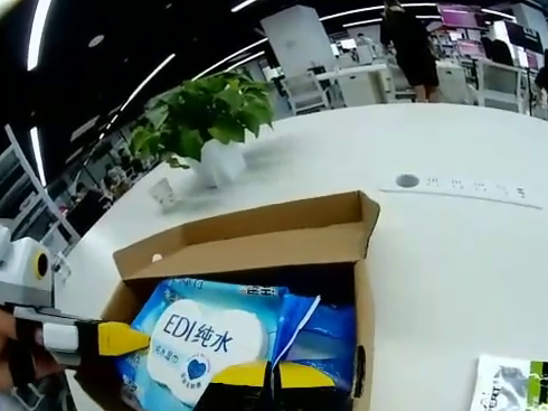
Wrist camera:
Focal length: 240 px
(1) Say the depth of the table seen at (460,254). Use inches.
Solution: About 8.0in
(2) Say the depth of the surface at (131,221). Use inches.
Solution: About 31.0in
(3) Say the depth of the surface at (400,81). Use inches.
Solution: About 89.3in
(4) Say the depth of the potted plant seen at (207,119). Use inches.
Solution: About 19.9in
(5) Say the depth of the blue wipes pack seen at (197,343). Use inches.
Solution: About 4.9in
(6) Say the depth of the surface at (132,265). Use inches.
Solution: About 11.0in
